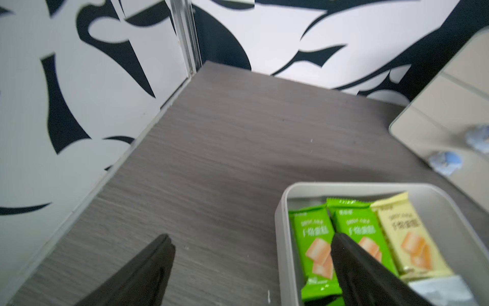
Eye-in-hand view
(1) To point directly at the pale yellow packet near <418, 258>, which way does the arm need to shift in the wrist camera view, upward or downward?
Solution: down
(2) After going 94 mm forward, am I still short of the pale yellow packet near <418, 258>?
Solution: no
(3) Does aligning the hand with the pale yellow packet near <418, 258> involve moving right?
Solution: yes
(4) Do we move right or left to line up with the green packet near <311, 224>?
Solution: right
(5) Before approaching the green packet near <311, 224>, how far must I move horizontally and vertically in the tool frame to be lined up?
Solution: right 71 mm, down 65 mm
